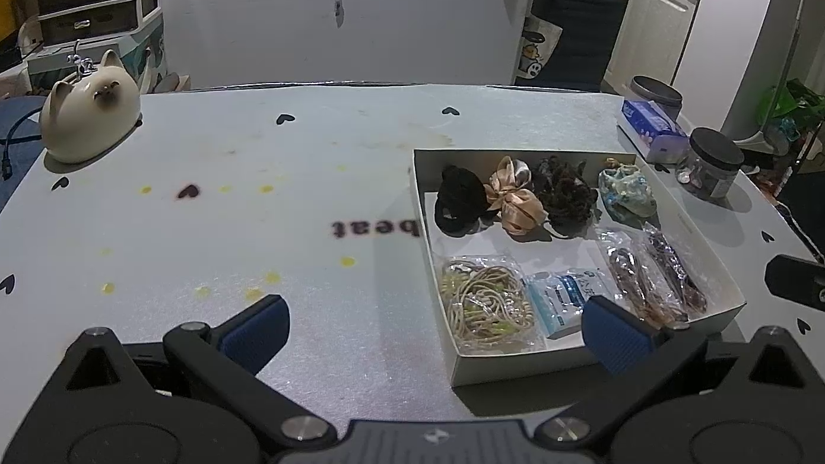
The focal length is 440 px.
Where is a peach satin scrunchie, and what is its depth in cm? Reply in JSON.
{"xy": [520, 209], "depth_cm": 47.5}
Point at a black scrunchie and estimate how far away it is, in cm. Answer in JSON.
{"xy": [460, 201], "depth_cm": 47.5}
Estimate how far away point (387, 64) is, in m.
1.345
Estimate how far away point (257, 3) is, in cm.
113.7
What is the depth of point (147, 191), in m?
0.466
